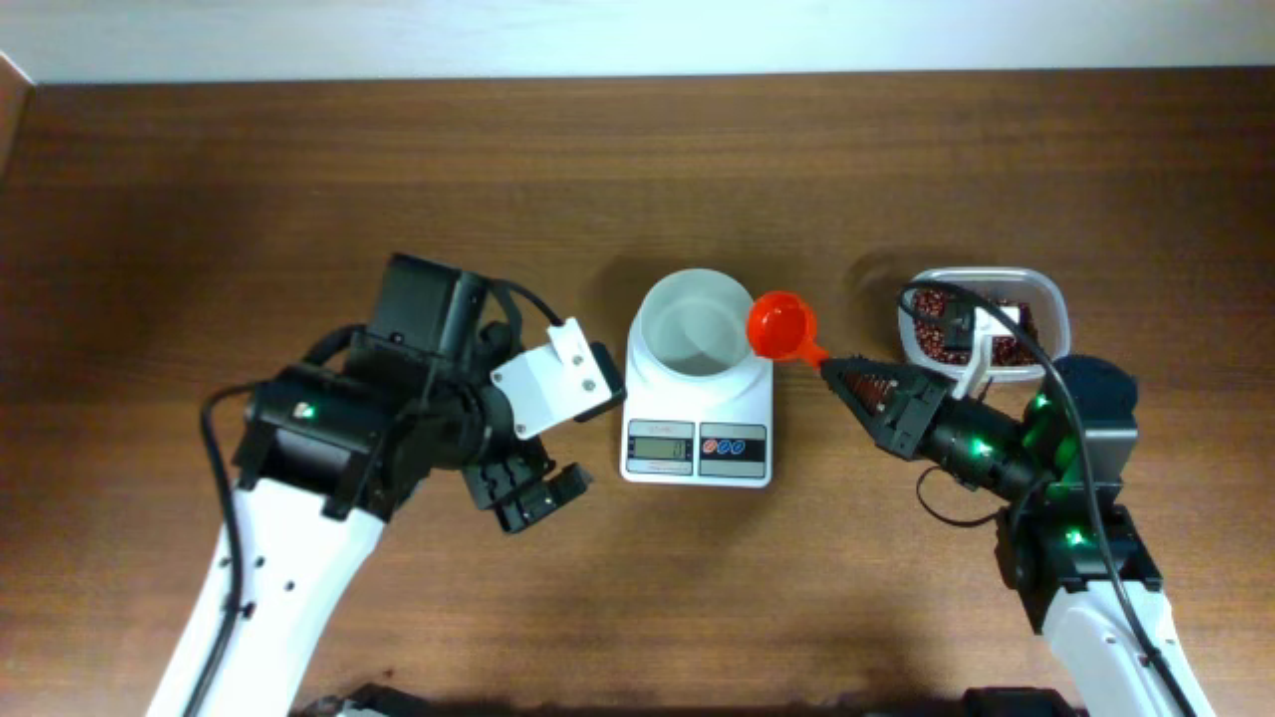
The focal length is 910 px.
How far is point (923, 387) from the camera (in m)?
0.68
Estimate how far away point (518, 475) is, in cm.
60.0
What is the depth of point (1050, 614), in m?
0.58
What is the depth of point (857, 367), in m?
0.72
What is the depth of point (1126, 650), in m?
0.52
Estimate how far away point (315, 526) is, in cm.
42.9
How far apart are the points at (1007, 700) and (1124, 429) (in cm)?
25.4
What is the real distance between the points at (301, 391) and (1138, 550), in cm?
51.5
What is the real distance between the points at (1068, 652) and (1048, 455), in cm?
12.7
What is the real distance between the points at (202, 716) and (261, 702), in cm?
2.5
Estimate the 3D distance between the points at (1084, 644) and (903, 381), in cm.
22.3
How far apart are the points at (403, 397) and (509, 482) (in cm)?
16.1
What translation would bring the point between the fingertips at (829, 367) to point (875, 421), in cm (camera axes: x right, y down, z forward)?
2.7, 4.1, -3.9
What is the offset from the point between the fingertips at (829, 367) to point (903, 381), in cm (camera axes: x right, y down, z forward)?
4.6, 1.0, -4.9
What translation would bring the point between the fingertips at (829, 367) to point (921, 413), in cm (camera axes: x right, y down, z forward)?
6.1, 3.5, -4.5
